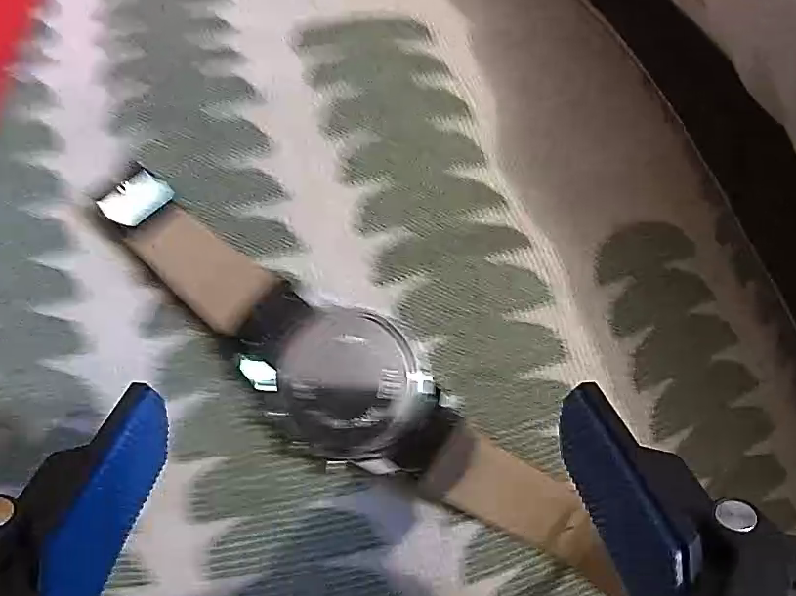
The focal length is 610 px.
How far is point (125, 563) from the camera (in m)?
0.14
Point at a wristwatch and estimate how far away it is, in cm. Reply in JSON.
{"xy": [341, 376], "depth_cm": 14.5}
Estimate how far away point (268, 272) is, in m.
0.16
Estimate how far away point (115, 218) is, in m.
0.16
